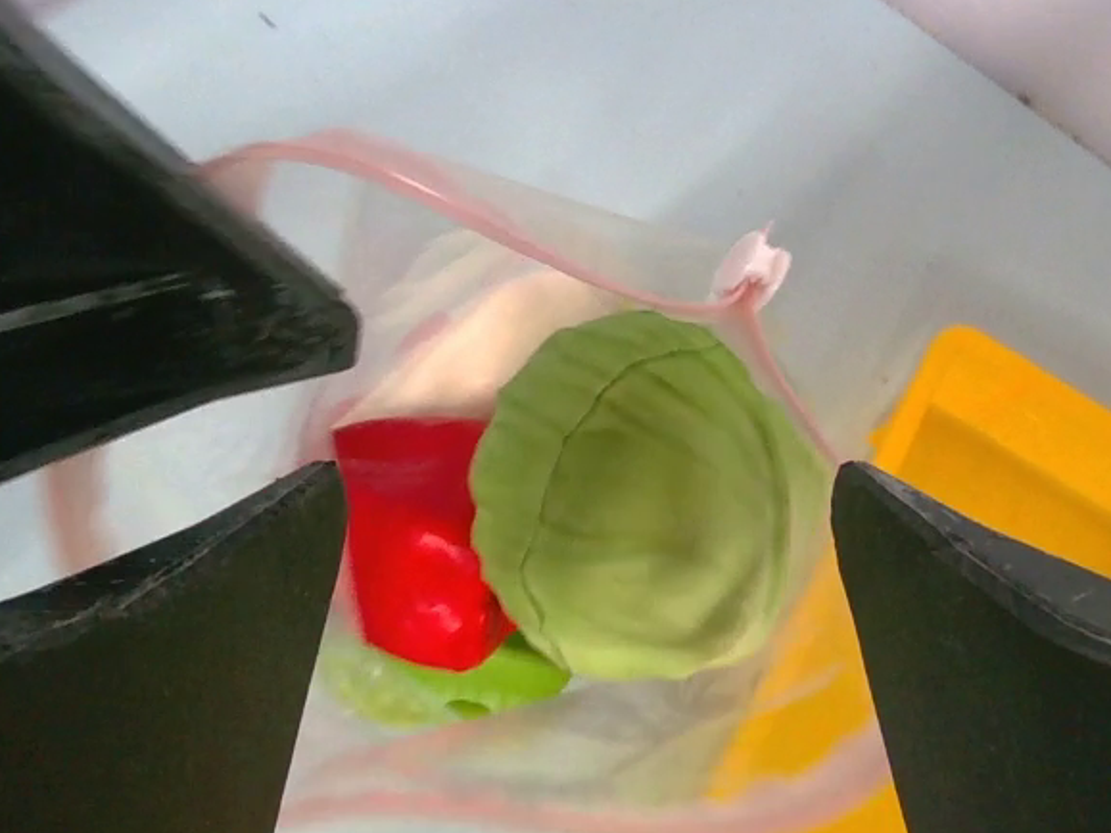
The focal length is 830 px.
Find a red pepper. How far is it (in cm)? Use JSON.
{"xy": [434, 620], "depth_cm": 24.8}
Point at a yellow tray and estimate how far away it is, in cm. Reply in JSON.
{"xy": [994, 438], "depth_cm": 46.9}
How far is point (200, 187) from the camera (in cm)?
12.5
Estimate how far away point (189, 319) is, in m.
0.13
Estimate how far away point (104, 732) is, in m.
0.07
